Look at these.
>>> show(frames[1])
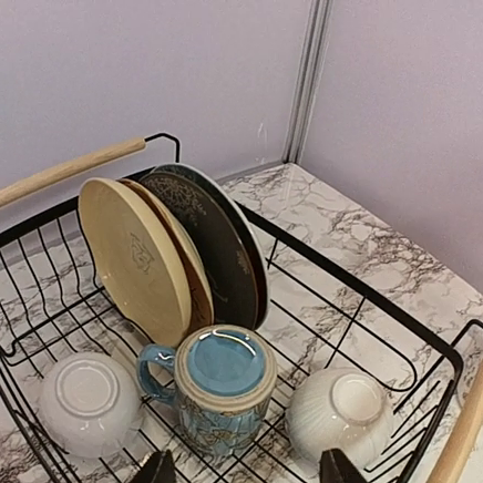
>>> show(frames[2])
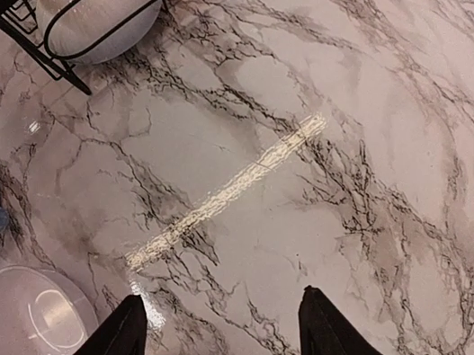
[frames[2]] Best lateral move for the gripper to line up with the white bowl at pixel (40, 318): left.
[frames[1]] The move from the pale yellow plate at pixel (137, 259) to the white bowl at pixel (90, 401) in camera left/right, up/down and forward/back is 2.3 centimeters to the left, 13.1 centimeters down and 9.5 centimeters back.
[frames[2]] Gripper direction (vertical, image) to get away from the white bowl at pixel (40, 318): up.
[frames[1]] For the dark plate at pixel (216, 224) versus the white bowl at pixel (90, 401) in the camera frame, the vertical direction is up.
